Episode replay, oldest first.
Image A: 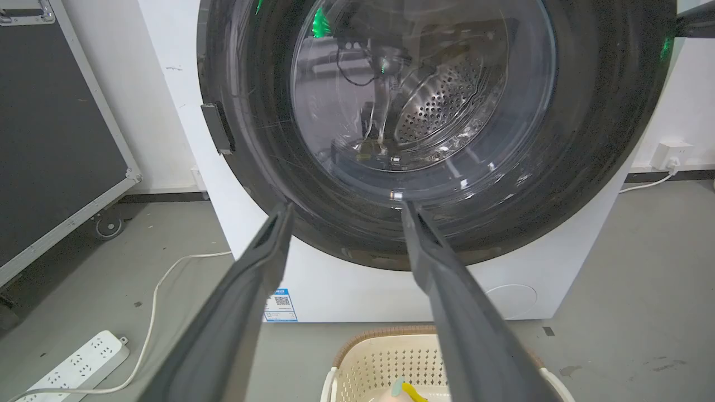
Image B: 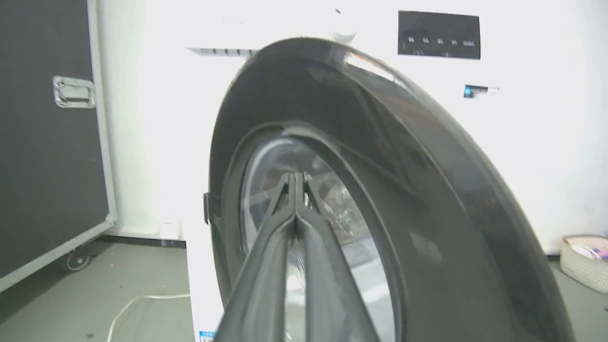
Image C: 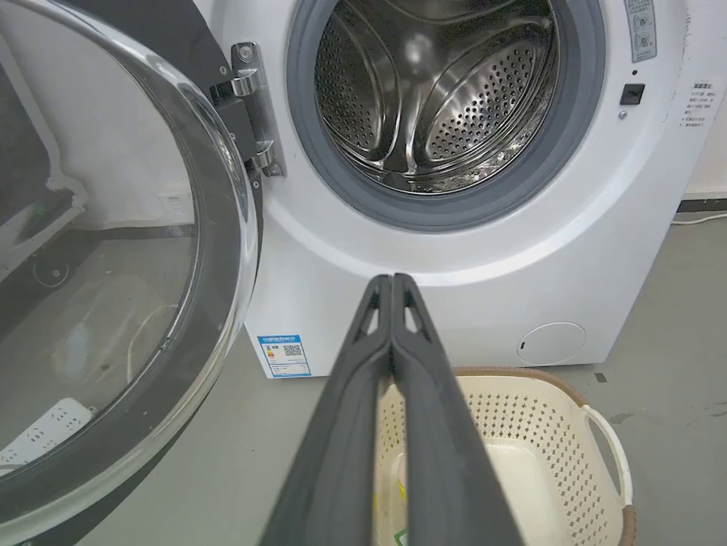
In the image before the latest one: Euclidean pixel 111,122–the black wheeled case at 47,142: 10.9in
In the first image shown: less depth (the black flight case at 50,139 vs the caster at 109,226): the black flight case
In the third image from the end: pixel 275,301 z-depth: 21.2in
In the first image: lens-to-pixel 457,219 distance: 14.7in
